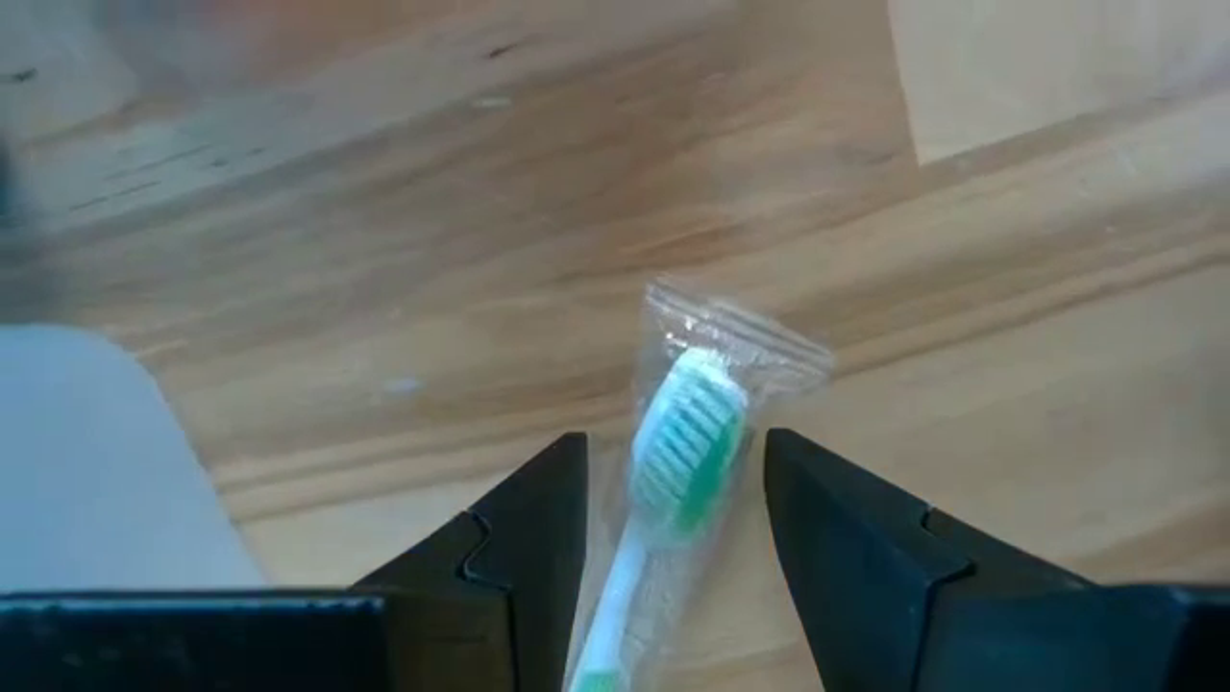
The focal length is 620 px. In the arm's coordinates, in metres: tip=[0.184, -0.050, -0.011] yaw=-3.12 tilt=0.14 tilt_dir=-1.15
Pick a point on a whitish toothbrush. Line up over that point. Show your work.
Whitish toothbrush: pixel (688, 433)
Spot straight below the gripper: (687, 450)
Error right in the image ≈ 0.000 m
Error up in the image ≈ 0.004 m
Image right, in the arm's axes = (cos(yaw), sin(yaw)) = (cos(-3.12), sin(-3.12)) = (-1.000, -0.022)
Image up, in the arm's axes = (-sin(yaw), cos(yaw)) = (0.022, -1.000)
Move = error right × image right + error up × image up = 0.000 × (-1.000, -0.022) + 0.004 × (0.022, -1.000) = (0.000, -0.004) m
Target = tip + move = (0.184, -0.050) + (0.000, -0.004) = (0.184, -0.054) m
Distance to move = √(0.000² + (-0.004)²) = 0.004 m
Already lined up (within 0.02 m)? 0.004 < 0.02, so yes
